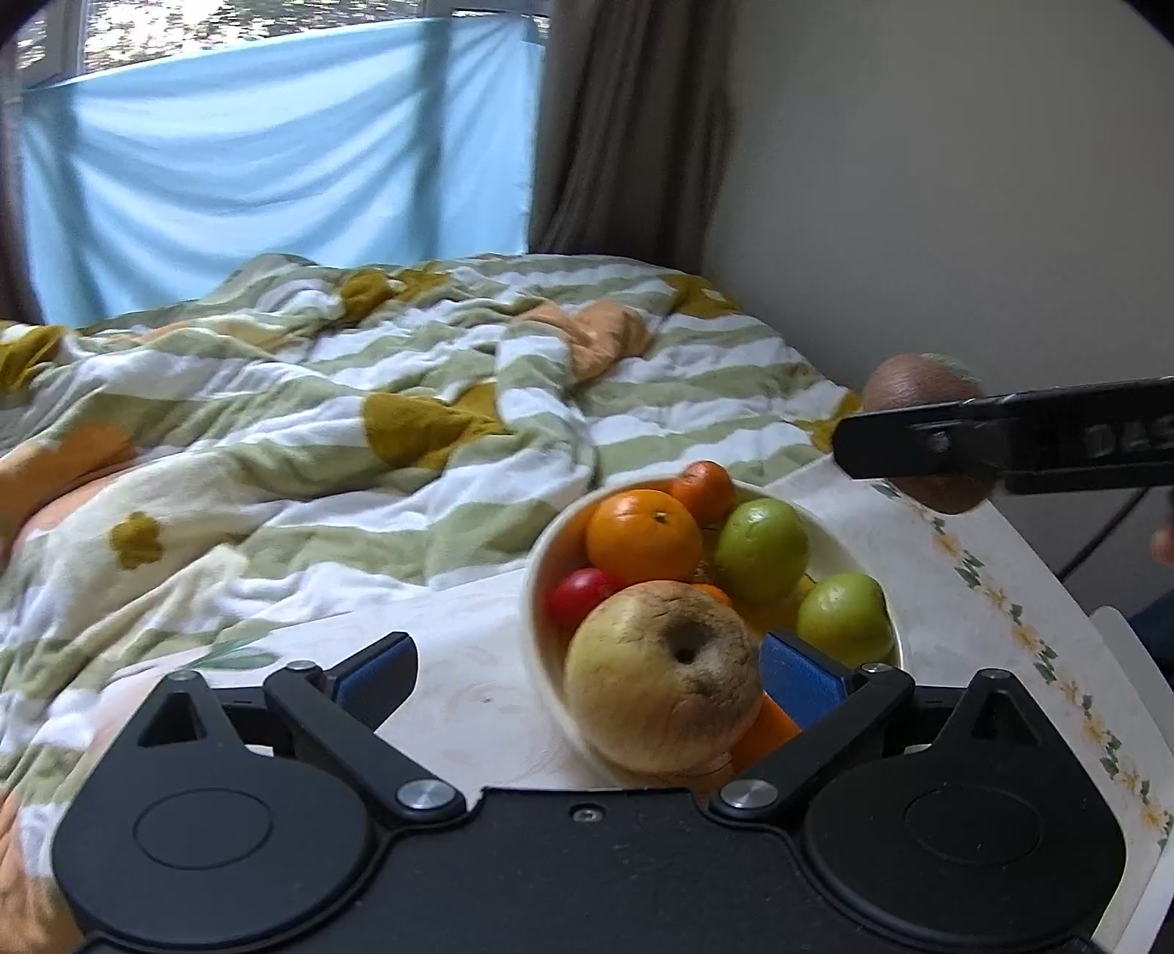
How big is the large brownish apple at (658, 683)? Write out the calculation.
Actual span ≈ 6.8 cm
Edges: (602, 754), (722, 604)
Span in pixels = sqrt((722 - 602)^2 + (754 - 604)^2) = 192 px
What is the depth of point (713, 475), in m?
0.288
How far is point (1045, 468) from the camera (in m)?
0.080
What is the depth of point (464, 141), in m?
1.107
